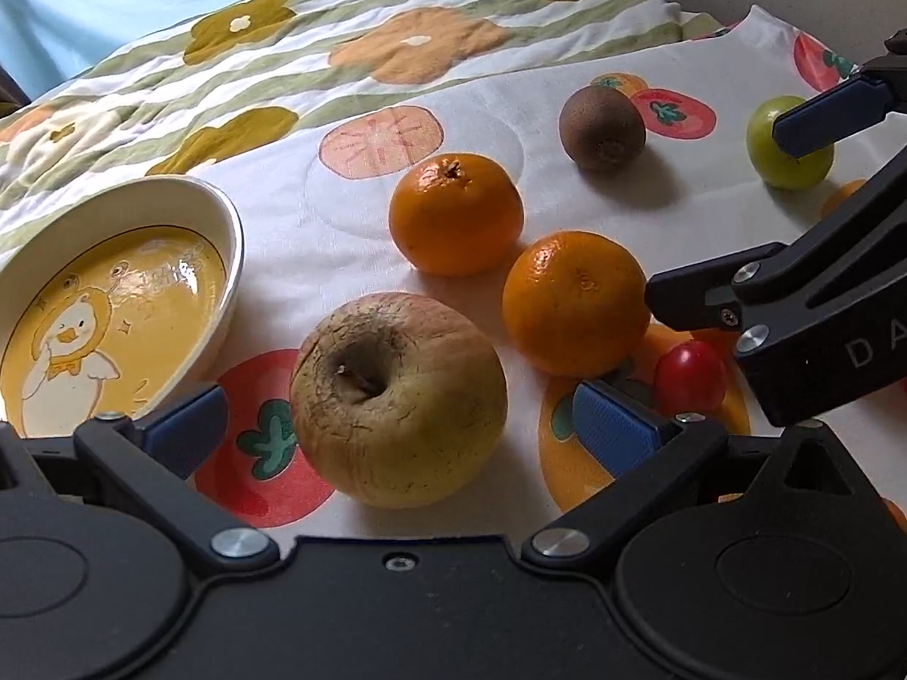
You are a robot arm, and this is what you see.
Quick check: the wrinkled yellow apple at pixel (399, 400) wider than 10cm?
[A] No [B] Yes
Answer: A
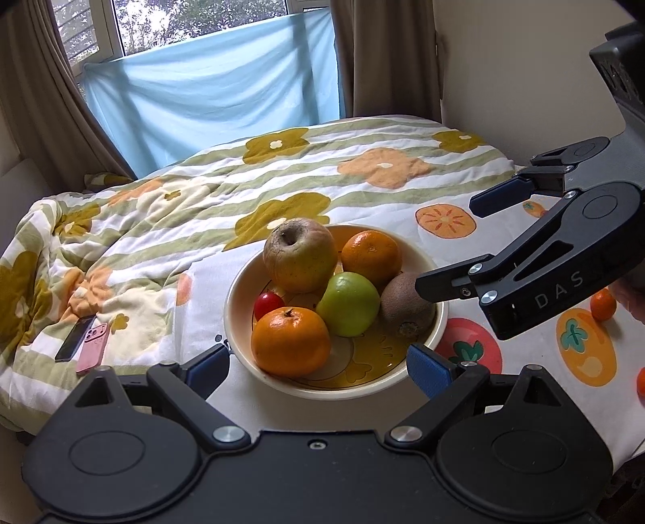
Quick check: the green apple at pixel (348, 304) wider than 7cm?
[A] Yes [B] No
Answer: B
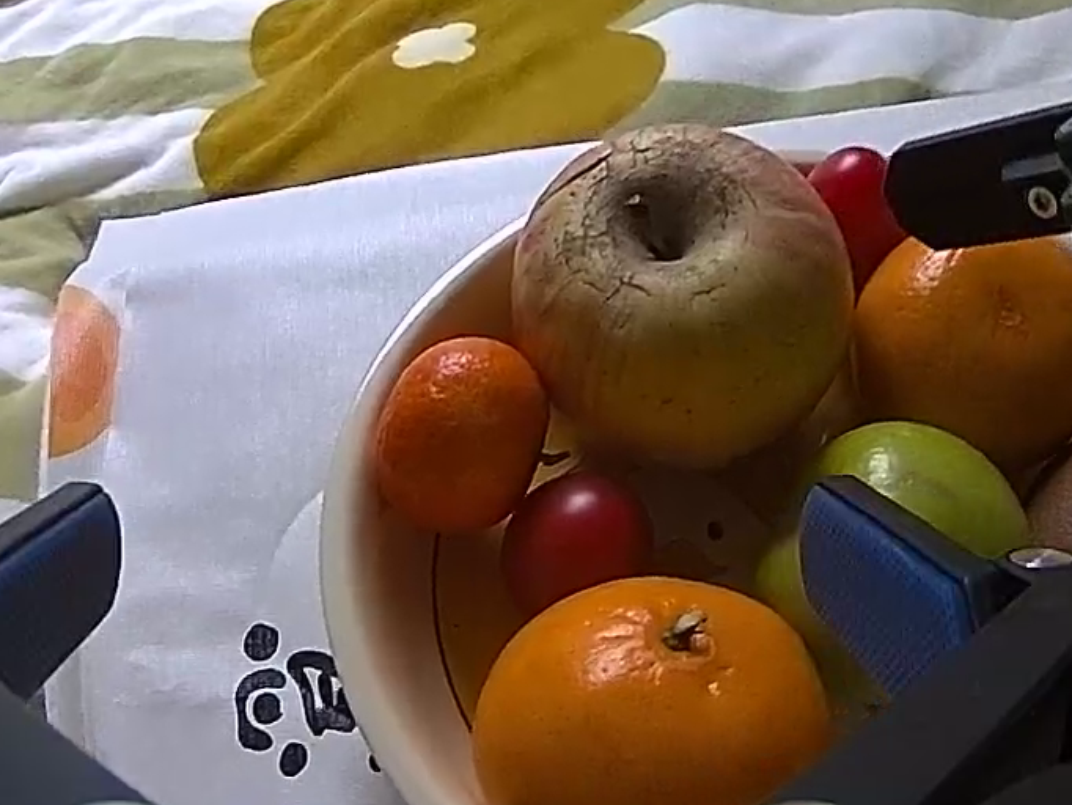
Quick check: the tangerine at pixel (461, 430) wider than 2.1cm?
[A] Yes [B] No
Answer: A
